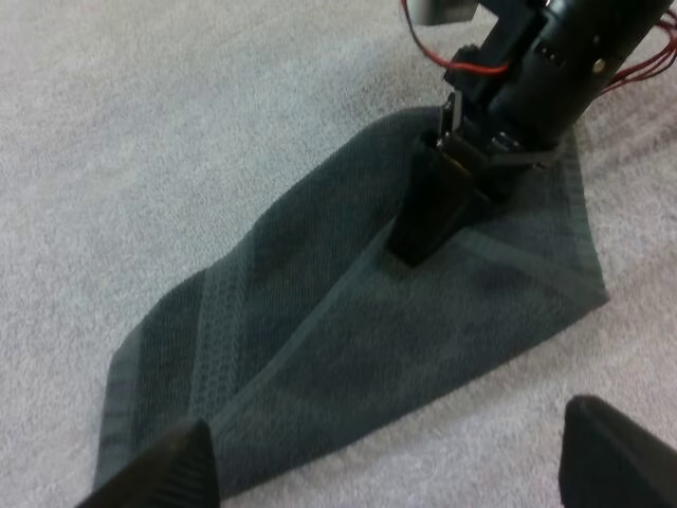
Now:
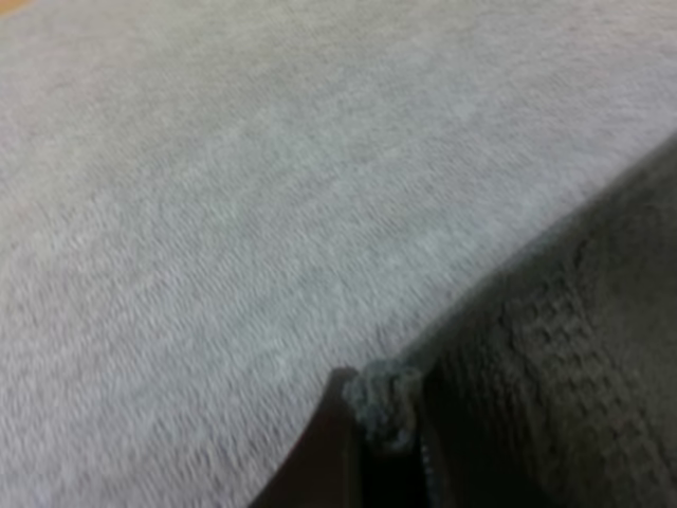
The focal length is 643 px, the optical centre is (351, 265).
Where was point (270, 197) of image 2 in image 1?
[206, 39]
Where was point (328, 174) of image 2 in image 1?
[238, 28]
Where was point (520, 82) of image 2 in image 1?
out of view
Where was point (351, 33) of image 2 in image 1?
out of view
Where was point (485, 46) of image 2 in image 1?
out of view
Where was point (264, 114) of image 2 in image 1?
out of view
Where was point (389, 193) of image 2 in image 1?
[270, 39]
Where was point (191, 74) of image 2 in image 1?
out of view
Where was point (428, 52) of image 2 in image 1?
out of view
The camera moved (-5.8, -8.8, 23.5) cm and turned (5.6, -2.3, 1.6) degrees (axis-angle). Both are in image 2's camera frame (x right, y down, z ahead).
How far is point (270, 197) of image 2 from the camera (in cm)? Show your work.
In image 1: (206, 39)
Lens distortion: small
With the camera's turn undone = (206, 39) rotated by (-5.6, 2.3, -1.6) degrees = (231, 113)
Parallax in y = 113 - 197 = -84 px
Pixels from centre = 113 - 265 = -152 px
Depth = (focal length × move down - pixels from centre × move ahead) / parallax = (643 × (-8.8) - (-152) × 23.5) / (-84) = (-5658.4 - (-3572)) / (-84) = -2086.4 / (-84) = 24.8 cm
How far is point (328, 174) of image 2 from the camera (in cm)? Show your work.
In image 1: (238, 28)
Lens distortion: small
With the camera's turn undone = (238, 28) rotated by (-5.6, 2.3, -1.6) degrees = (262, 101)
Parallax in y = 101 - 174 = -73 px
Pixels from centre = 101 - 265 = -164 px
Depth = (focal length × move down - pixels from centre × move ahead) / parallax = (643 × (-8.8) - (-164) × 23.5) / (-73) = (-5658.4 - (-3854)) / (-73) = -1804.4 / (-73) = 24.7 cm
